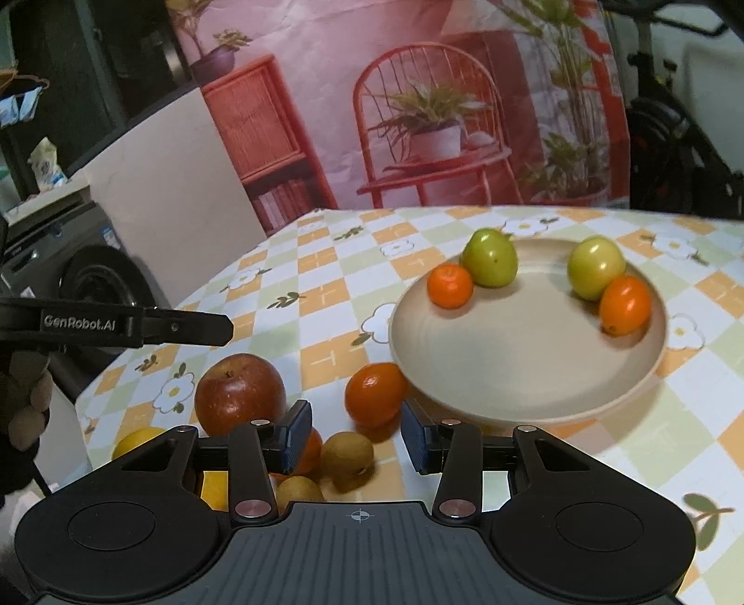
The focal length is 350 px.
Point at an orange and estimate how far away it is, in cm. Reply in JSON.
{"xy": [450, 286], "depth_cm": 25.6}
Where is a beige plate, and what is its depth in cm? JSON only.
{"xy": [525, 353], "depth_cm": 20.7}
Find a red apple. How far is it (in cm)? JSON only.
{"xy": [241, 389], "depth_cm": 19.7}
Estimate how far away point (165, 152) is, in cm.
99.6
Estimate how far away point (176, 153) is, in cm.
100.6
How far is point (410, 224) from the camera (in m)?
0.464
